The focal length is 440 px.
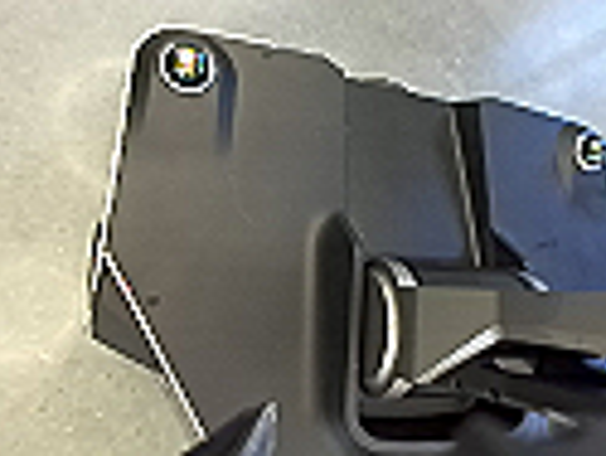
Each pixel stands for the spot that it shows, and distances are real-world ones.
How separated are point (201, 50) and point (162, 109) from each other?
0.069 m

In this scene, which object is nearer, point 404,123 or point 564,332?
point 564,332

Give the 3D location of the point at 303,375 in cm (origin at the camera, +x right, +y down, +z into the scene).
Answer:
(0.1, 13.6, 40.4)

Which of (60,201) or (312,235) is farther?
(60,201)

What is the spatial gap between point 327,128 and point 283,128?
1.94 inches

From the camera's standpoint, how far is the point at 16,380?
2.176 feet

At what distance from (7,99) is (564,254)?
82.6 centimetres

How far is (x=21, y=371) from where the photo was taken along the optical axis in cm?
66.6

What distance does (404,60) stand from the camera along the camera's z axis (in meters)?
0.882

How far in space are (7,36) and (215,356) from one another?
619 mm

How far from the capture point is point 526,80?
0.973 meters

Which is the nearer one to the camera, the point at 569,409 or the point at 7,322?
the point at 569,409

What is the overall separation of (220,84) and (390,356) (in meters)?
0.313

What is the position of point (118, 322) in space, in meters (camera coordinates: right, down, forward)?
(-0.167, 0.086, 0.415)

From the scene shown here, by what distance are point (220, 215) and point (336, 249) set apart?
0.385 ft

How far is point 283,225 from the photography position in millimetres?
442

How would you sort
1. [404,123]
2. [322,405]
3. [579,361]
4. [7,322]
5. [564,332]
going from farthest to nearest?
1. [7,322]
2. [404,123]
3. [322,405]
4. [579,361]
5. [564,332]

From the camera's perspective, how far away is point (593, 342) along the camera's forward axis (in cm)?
24.8

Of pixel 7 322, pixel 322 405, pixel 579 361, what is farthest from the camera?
pixel 7 322

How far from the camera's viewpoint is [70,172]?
69.4 cm

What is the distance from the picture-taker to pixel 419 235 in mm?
530

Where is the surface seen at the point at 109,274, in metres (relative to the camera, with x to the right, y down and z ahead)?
(-0.168, 0.040, 0.398)

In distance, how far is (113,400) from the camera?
27.01 inches
